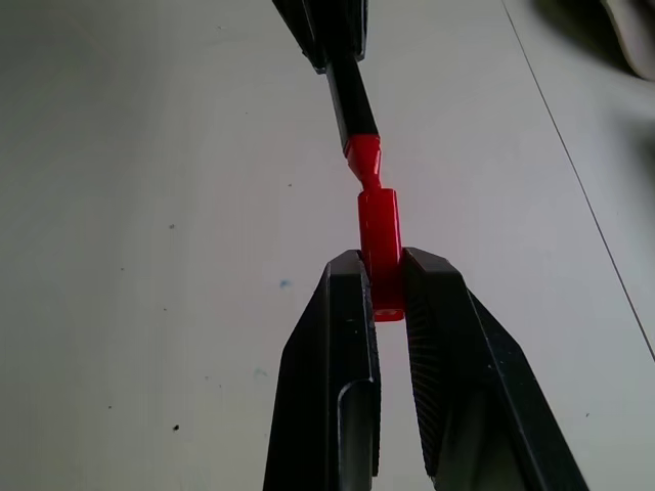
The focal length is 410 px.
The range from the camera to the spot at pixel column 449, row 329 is 2.6 in.
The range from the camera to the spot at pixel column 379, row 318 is 3.8 in.
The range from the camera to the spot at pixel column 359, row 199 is 4.1 in.
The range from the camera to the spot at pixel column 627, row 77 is 12.2 in.
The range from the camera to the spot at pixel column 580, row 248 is 9.0 in.
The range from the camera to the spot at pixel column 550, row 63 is 11.9 in.
